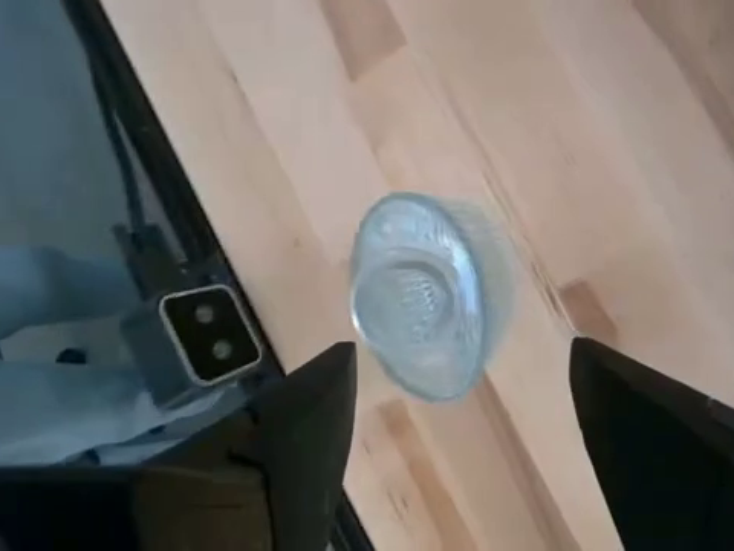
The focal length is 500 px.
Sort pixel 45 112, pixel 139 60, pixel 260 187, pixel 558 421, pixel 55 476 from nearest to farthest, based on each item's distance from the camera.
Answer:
pixel 55 476 → pixel 558 421 → pixel 260 187 → pixel 139 60 → pixel 45 112

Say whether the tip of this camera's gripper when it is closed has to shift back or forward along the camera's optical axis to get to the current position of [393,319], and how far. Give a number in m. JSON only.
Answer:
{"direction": "forward", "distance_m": 0.042}

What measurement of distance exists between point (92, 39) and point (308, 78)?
13.6 cm

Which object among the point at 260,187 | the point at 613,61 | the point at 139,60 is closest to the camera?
the point at 613,61

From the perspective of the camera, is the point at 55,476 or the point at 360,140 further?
the point at 360,140

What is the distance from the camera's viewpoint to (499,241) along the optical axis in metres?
0.210

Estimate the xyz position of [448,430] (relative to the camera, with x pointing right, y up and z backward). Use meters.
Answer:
(0.038, -0.072, -0.228)

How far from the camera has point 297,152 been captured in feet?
0.801

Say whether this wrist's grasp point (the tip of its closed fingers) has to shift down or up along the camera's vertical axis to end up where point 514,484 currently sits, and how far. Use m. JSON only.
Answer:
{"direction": "down", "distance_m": 0.076}

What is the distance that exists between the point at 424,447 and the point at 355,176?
13.2cm

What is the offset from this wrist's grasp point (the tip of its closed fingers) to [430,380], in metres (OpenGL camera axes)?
(-0.002, -0.014, -0.047)

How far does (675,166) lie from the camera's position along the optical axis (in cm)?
18.1

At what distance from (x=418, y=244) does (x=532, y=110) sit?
3.75 inches

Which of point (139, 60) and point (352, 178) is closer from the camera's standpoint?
point (352, 178)

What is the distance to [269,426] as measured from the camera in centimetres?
6.8

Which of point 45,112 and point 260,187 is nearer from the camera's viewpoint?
point 260,187

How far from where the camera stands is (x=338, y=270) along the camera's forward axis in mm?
242

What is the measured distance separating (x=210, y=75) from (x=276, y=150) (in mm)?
54

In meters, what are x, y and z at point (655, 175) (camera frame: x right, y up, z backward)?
(0.113, 0.039, -0.184)

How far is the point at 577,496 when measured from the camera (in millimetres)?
208

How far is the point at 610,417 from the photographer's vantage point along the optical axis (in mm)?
82

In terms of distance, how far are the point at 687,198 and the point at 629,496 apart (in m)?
0.147

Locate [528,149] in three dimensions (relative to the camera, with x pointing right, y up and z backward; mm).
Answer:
(68, 53, -202)

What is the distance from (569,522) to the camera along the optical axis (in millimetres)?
210

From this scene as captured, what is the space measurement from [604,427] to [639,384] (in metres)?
0.012

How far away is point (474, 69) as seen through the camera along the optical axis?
0.207m

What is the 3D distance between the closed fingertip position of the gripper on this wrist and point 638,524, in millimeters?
45
